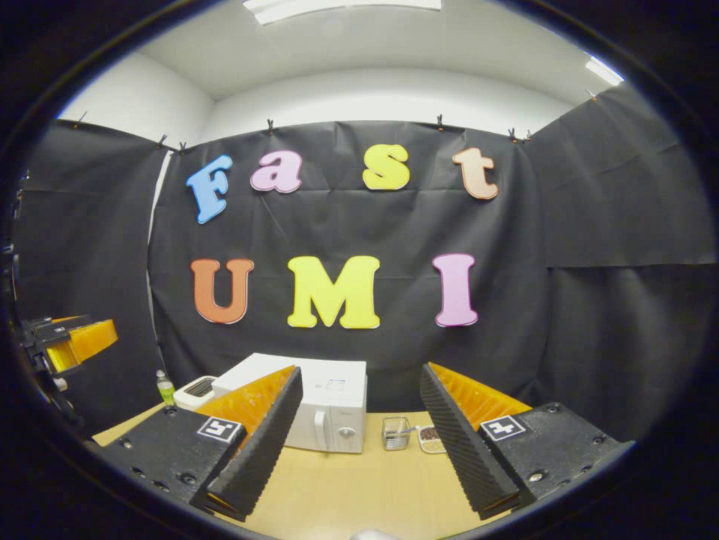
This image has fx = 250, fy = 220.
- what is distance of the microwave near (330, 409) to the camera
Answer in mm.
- 459 mm
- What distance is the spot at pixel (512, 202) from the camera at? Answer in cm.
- 83.2 cm
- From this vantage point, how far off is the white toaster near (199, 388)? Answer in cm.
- 61.0 cm
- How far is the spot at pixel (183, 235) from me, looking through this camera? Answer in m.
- 0.795 m
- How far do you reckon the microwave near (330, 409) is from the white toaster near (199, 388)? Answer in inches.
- 21.3 in
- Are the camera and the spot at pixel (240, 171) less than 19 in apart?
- no
